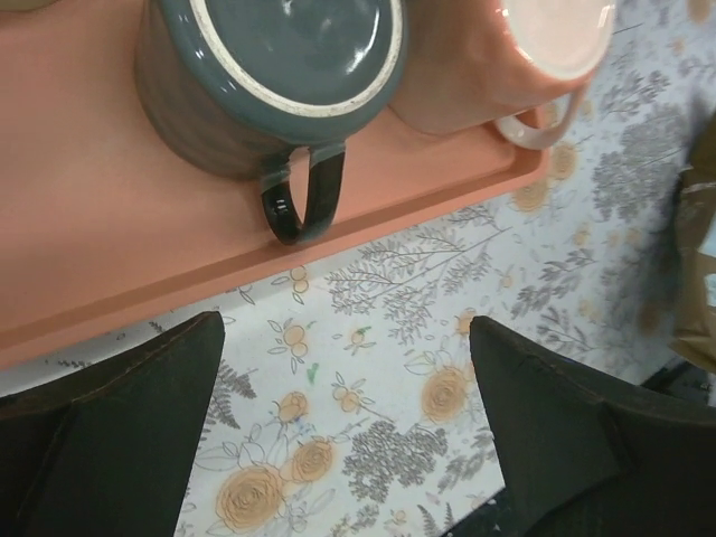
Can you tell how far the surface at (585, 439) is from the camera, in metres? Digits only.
0.076
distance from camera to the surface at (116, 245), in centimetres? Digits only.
19.5
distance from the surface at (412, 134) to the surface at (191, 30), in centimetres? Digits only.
16.2
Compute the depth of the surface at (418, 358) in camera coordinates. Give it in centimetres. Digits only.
30.2
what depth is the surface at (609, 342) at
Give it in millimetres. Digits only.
405
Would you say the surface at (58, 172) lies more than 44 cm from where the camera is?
nope
